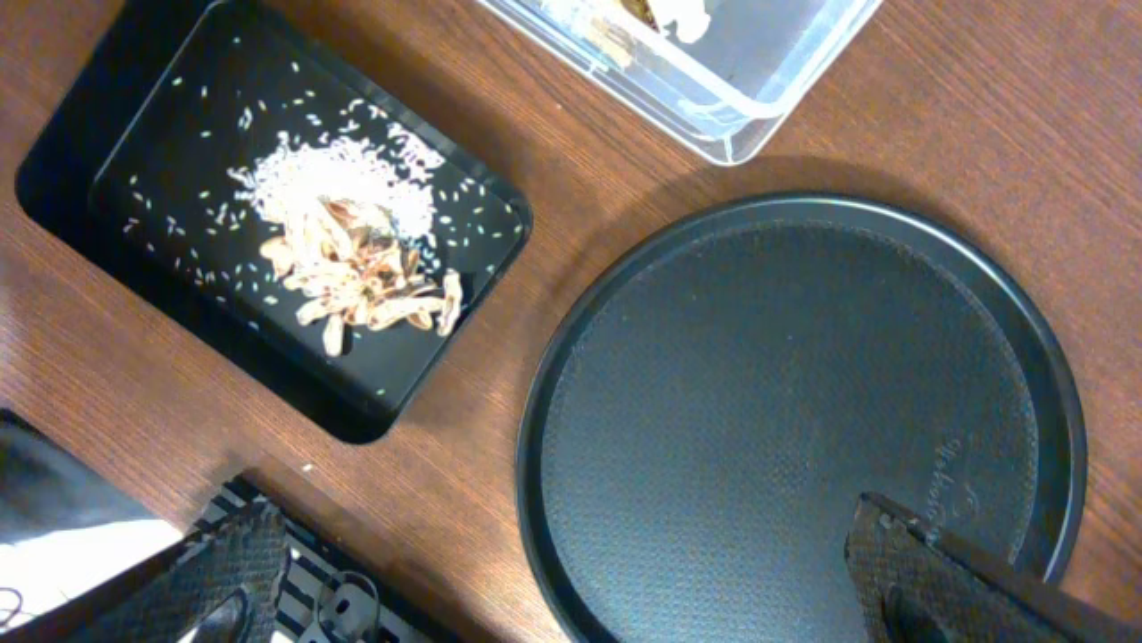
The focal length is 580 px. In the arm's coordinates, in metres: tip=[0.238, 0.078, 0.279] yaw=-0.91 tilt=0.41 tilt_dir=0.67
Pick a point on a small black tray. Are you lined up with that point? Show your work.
Small black tray: at (200, 61)
Going straight down, the gripper lands at: (574, 354)
Offset right in the image: about -0.246 m
Offset up in the image: about 0.189 m
Image right, in the arm's axes = (cos(yaw), sin(yaw)) = (cos(-0.91), sin(-0.91)) = (0.614, -0.790)
Image up, in the arm's axes = (-sin(yaw), cos(yaw)) = (0.790, 0.614)
Move = offset right * image right + offset up * image up = -0.246 * (0.614, -0.790) + 0.189 * (0.790, 0.614) = (-0.002, 0.310) m
Target = tip + move = (0.238, 0.078) + (-0.002, 0.310) = (0.236, 0.388) m
Distance to move = sqrt((-0.002)^2 + 0.310^2) = 0.310 m
Lined up (within 0.02 m)? 0.310 >= 0.02, so no
